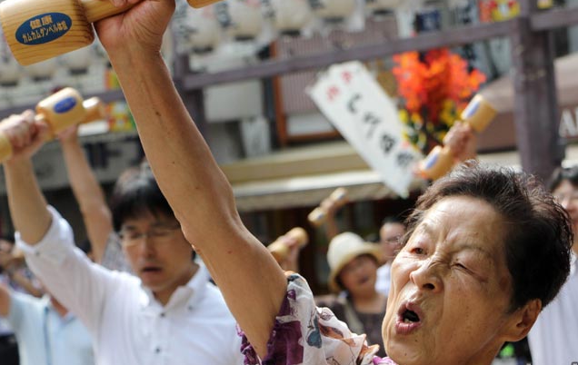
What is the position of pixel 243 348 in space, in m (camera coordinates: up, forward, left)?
(-0.29, 1.78, 0.08)

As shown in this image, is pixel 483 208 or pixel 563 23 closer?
pixel 483 208

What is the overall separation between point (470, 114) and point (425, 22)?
9339 millimetres

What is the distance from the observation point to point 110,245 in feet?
12.9

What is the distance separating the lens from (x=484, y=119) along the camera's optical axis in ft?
12.9

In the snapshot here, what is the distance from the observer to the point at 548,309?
4.03 metres

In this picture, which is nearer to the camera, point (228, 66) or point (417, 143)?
point (417, 143)

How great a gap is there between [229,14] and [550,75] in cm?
227

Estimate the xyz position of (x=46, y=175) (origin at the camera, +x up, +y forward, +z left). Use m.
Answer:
(0.10, 14.58, 3.45)

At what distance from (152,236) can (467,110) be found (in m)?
1.45

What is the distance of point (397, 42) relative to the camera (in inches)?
242

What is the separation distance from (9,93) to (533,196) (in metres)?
13.2

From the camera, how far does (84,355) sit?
562cm

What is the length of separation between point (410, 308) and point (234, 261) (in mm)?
306

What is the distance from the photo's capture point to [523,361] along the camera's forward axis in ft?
17.6

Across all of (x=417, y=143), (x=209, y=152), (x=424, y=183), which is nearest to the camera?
(x=209, y=152)

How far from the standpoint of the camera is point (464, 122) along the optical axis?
3.90 meters

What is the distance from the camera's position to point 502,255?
1.74m

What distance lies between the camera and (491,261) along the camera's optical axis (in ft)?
5.66

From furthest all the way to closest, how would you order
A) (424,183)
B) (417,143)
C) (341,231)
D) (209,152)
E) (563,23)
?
(341,231) → (424,183) → (417,143) → (563,23) → (209,152)

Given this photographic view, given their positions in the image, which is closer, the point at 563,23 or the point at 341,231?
the point at 563,23

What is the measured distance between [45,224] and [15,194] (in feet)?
0.42

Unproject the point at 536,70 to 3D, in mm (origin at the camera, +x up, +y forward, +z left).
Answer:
(638, 5668, -1407)
